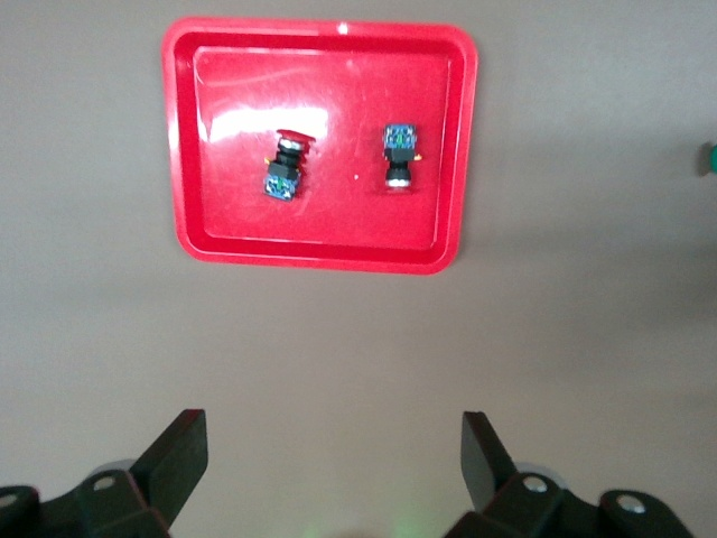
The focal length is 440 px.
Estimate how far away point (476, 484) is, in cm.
13.0
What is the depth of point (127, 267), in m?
0.562
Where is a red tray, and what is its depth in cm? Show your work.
Position in the image: (244, 79)
Edge pixels: (169, 140), (467, 150)
Apparent size = sqrt((467 - 169)^2 + (150 - 140)^2) = 298 px
Actual size ≈ 33.2 cm
Depth = focal length * actual size / apparent size = 440 * 33.2 / 298 = 49.0 cm
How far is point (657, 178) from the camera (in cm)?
49.6
